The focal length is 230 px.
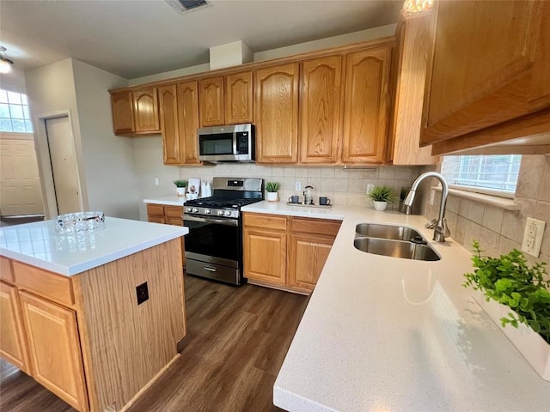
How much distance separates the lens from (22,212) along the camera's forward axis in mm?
6191

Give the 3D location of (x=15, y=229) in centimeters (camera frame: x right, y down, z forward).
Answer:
(-164, 15, 145)

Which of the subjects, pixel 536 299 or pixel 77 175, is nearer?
pixel 536 299

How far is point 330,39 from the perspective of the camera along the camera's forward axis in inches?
95.8

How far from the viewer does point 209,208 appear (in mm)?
2547

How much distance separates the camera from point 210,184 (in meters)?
3.20

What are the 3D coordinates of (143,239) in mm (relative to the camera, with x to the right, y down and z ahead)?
(-741, 186, 1293)

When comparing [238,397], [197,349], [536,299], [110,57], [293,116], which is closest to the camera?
[536,299]

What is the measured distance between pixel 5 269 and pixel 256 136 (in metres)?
2.12

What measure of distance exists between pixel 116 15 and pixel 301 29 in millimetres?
1706

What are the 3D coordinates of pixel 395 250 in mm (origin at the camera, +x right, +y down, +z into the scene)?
(747, 274, 1425)

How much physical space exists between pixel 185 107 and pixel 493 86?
9.95 feet

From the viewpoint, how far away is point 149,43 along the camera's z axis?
8.37 feet

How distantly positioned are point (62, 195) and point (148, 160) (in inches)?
51.5

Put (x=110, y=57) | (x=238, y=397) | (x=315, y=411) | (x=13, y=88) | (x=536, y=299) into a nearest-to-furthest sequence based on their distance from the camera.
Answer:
(x=315, y=411), (x=536, y=299), (x=238, y=397), (x=110, y=57), (x=13, y=88)

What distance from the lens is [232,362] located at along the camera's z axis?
1.58 meters

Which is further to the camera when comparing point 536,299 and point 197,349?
point 197,349

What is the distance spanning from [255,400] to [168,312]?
74cm

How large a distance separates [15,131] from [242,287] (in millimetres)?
7797

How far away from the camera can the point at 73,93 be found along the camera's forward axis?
2.96 meters

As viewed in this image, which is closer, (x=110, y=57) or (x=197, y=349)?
(x=197, y=349)

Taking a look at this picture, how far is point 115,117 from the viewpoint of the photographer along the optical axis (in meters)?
3.33

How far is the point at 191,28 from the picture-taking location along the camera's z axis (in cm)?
229
